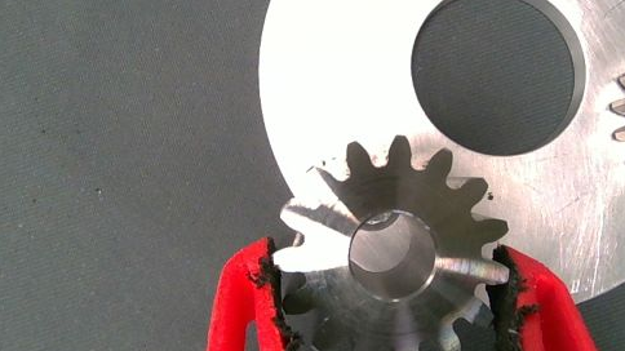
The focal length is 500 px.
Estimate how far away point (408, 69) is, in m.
0.143
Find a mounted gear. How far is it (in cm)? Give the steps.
Location: (391, 240)
Edge pixels: (316, 348), (449, 187)
Size in pixels = sqrt((449 - 316)^2 + (348 - 187)^2) = 209 px
Real size: about 3.6 cm
Distance from the camera = focal length * real size / size in pixels = 500 * 3.6 / 209 = 8.6 cm
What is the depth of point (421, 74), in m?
0.148
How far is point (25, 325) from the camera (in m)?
0.140
